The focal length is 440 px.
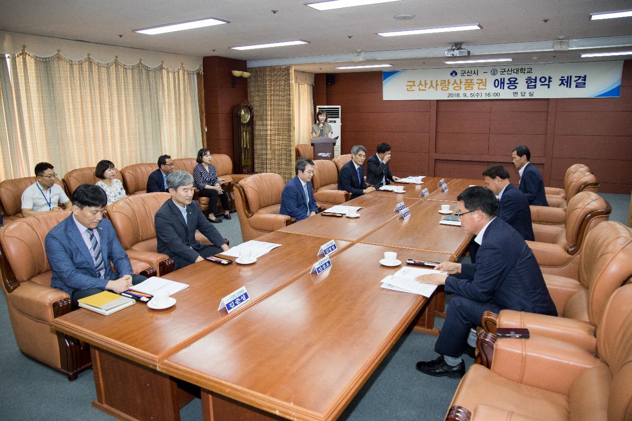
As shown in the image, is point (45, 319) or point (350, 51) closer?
point (45, 319)

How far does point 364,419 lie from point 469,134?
28.3 feet

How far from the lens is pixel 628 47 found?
6.56 m

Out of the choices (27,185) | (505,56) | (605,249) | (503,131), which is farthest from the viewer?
(503,131)

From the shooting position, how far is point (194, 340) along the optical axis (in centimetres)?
184

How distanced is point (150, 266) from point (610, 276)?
280cm

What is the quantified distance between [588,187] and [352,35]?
3.56 meters

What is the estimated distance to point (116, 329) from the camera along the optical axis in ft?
6.29

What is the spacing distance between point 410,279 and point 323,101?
9.19 m

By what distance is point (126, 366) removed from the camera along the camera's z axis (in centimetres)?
219

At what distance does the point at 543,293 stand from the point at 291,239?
1.71m

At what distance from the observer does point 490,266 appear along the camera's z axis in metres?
2.37

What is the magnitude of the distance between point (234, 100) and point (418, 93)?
13.9 ft

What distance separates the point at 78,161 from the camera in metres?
6.55

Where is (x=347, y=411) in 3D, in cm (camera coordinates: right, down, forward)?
(17, 110, 241)

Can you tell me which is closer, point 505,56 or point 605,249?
point 605,249

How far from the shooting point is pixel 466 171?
32.8 feet

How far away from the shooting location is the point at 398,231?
3539mm

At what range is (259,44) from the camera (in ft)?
22.5

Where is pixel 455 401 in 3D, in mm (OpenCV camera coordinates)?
(558, 766, 1770)

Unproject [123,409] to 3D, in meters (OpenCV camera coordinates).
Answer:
(-0.99, 1.03, 2.28)

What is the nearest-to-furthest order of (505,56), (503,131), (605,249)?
1. (605,249)
2. (505,56)
3. (503,131)

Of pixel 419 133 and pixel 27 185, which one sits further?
pixel 419 133
